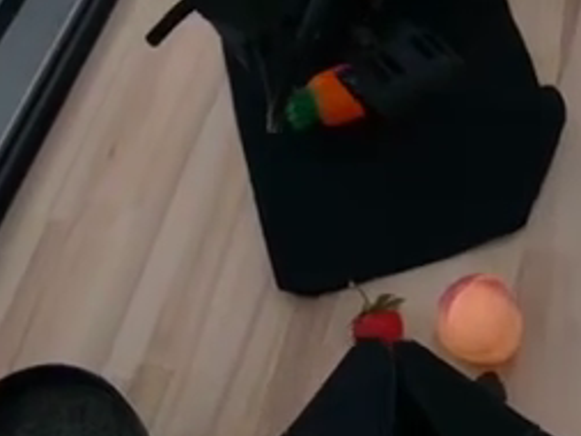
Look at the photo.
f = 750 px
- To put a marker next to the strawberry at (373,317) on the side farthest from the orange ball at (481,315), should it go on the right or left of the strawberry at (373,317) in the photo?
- left
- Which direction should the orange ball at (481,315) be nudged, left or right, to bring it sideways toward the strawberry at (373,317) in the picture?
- left
